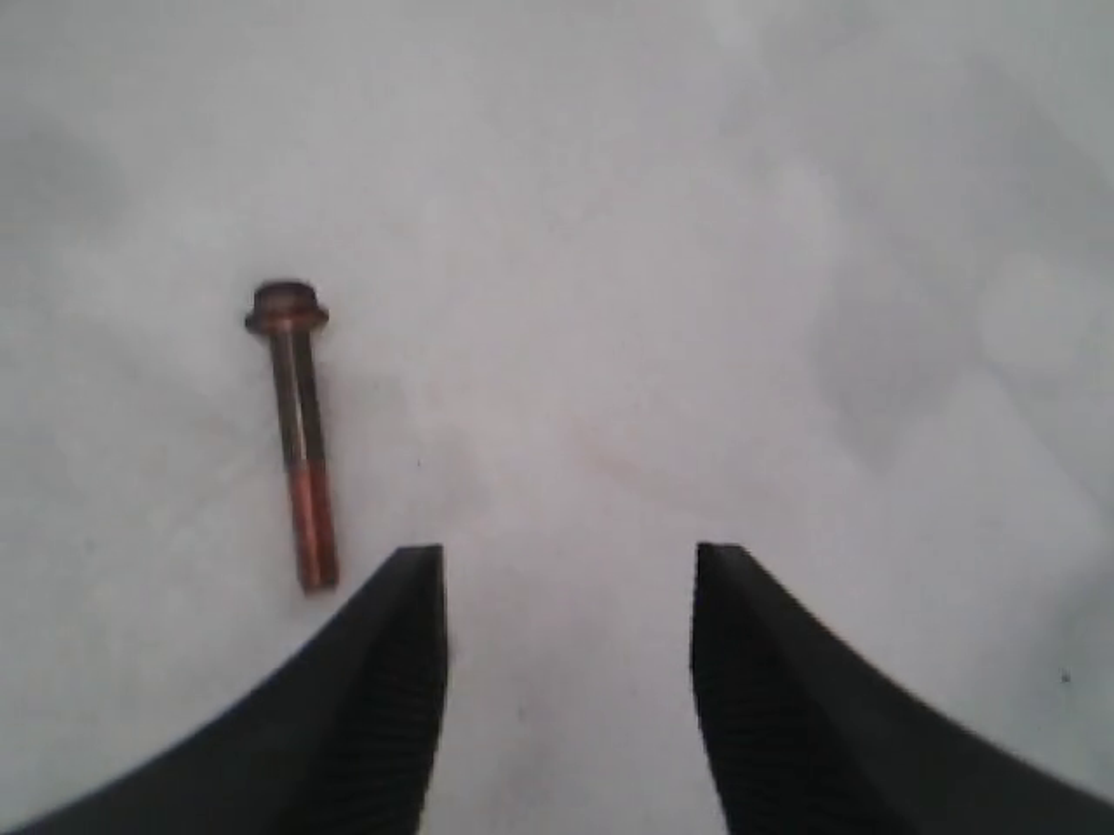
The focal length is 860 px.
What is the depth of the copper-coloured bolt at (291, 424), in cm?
18.7
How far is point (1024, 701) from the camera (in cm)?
26.5
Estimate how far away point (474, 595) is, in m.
0.20
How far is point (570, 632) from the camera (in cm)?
20.6
